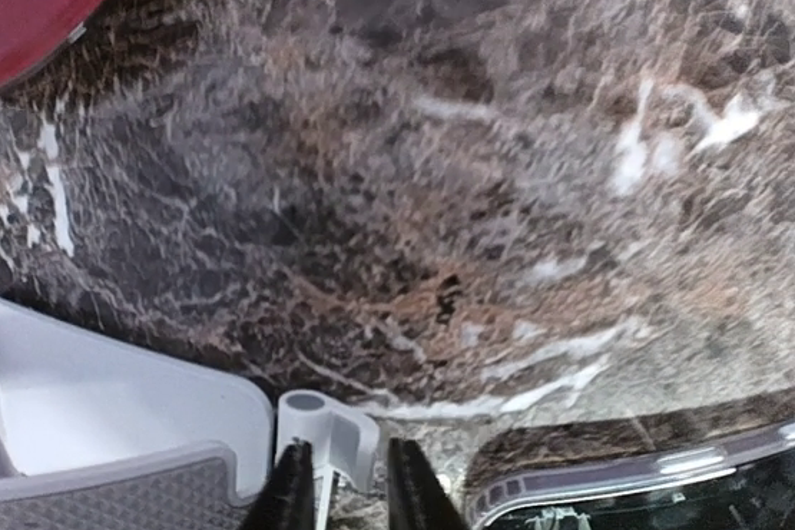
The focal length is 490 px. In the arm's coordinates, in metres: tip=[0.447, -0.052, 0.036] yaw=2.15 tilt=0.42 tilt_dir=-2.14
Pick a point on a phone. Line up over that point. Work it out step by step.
Phone: pixel (643, 503)
Going straight down, the gripper lands at: (356, 450)
Error right in the image: about 0.070 m
Error up in the image: about -0.019 m
Image right, in the arm's axes = (cos(yaw), sin(yaw)) = (cos(2.15), sin(2.15)) = (-0.547, 0.837)
Image up, in the arm's axes = (-sin(yaw), cos(yaw)) = (-0.837, -0.547)
Move = error right * image right + error up * image up = 0.070 * (-0.547, 0.837) + (-0.019) * (-0.837, -0.547) = (-0.022, 0.069) m
Target = tip + move = (0.447, -0.052) + (-0.022, 0.069) = (0.425, 0.017) m
Distance to move = sqrt((-0.022)^2 + 0.069^2) = 0.072 m
Lined up to begin with (within 0.02 m)? 0.072 >= 0.02, so no
